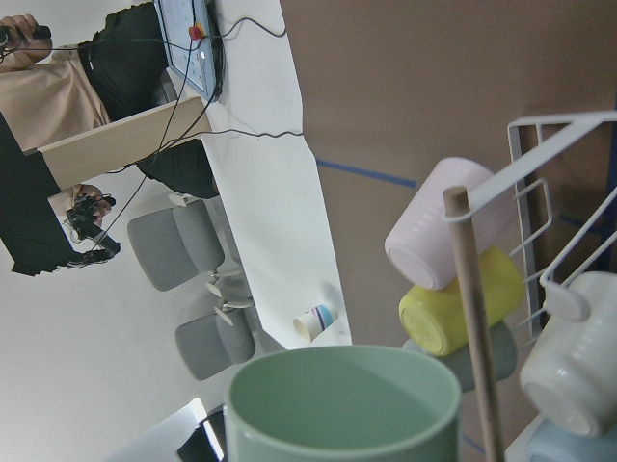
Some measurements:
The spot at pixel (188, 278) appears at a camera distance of 2.54 meters.
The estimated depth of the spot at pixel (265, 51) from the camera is 0.83 meters.
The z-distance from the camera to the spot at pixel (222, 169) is 1.27 meters.
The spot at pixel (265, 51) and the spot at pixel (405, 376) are 0.77 meters apart.
